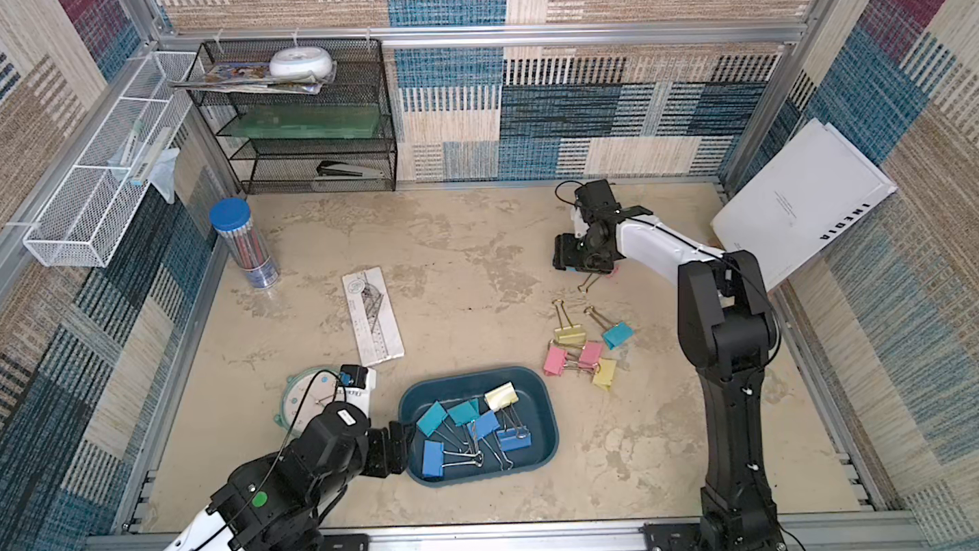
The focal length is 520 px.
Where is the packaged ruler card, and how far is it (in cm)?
(379, 339), 97.2 cm
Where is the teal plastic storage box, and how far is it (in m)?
(464, 425), 0.856 m
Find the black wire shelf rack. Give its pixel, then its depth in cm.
(289, 114), 102.4 cm
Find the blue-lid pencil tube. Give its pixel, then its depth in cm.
(232, 218), 91.5 cm
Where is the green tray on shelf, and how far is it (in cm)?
(347, 120), 107.9 cm
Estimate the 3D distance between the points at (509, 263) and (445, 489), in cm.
45.4
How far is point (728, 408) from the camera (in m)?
0.622
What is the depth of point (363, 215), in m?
1.177
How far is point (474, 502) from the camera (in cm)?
80.7
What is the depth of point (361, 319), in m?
0.998
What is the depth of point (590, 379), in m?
0.916
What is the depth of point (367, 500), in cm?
80.6
